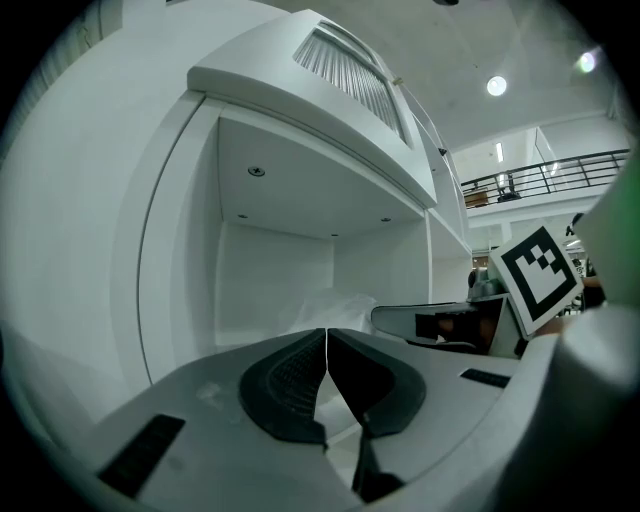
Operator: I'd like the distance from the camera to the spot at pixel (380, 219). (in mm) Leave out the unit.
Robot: 215
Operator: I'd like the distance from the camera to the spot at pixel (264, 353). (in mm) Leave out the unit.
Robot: 66
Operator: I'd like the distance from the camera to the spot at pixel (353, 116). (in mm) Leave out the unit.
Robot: 95
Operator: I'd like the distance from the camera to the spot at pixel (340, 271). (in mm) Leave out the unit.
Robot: 347
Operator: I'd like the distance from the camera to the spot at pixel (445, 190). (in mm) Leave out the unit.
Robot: 461
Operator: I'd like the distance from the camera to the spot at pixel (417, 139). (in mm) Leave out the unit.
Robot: 187
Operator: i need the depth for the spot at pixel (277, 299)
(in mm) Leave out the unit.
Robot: 296
